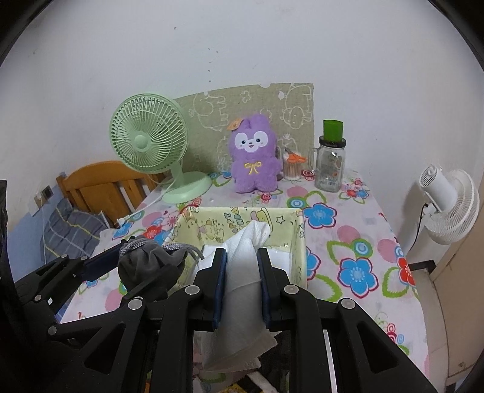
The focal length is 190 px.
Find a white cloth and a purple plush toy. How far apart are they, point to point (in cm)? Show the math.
White cloth: pixel (241, 339), depth ≈ 7.1 cm
Purple plush toy: pixel (256, 167), depth ≈ 47.4 cm
Difference across the image ≈ 17.0 cm
Depth difference = 47.4 - 7.1 = 40.3 cm
Total distance = sqrt(difference across the image^2 + depth difference^2) = sqrt(17.0^2 + 40.3^2) = 43.7 cm
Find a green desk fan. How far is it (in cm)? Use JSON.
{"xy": [148, 135], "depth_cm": 36.2}
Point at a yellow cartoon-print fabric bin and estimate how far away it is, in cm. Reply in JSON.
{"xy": [199, 227], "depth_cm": 33.1}
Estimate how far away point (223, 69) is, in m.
0.436
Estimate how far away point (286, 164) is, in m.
0.509
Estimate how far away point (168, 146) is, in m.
0.391
